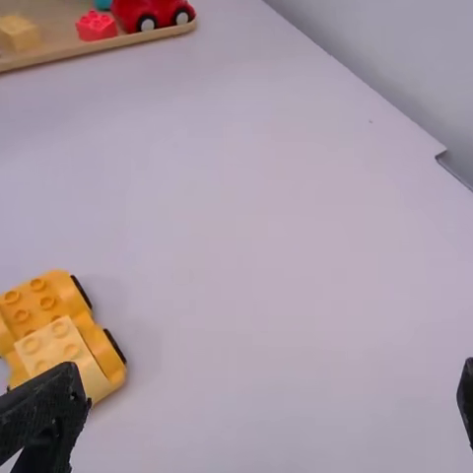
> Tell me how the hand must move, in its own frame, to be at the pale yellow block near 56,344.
Left: 12.1 centimetres / down: 7.4 centimetres / forward: 9.8 centimetres.
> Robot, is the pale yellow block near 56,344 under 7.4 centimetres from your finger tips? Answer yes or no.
No.
